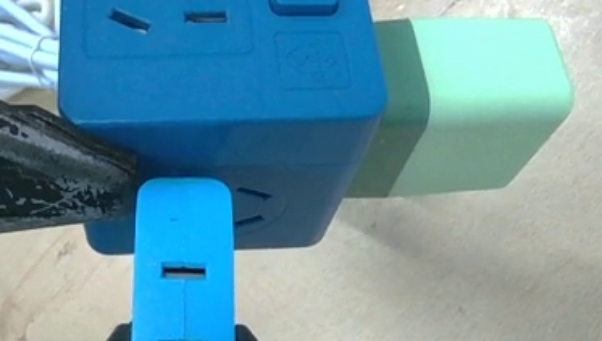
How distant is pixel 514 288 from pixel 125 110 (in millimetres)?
161

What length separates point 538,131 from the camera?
156mm

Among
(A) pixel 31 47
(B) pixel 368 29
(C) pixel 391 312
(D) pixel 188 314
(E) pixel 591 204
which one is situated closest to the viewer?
(D) pixel 188 314

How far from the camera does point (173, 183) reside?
0.393 feet

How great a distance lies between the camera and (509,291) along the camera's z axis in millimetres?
237

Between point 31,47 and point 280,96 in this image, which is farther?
point 31,47

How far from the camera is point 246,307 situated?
0.934 ft

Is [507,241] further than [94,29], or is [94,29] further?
[507,241]

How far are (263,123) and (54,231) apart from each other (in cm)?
26.8

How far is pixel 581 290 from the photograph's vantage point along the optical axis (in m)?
0.226

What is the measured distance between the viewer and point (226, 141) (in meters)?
0.125

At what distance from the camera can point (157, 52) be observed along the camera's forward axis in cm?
12.4

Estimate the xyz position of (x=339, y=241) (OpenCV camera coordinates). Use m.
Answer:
(0.014, 0.027, 0.271)

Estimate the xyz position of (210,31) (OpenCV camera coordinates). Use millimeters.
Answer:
(-17, -25, 128)

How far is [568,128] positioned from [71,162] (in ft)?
0.584

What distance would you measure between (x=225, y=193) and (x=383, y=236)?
0.496 feet

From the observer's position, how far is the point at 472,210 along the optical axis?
25.0 centimetres

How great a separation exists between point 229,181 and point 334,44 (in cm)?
3.2

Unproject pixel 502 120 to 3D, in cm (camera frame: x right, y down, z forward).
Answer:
(4.0, -1.0, 14.9)

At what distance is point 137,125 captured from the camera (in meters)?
0.117

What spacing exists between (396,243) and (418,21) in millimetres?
121

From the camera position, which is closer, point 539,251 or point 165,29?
point 165,29

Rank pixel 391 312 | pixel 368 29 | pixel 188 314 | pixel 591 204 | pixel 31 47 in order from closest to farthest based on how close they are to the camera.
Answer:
pixel 188 314 < pixel 368 29 < pixel 591 204 < pixel 391 312 < pixel 31 47
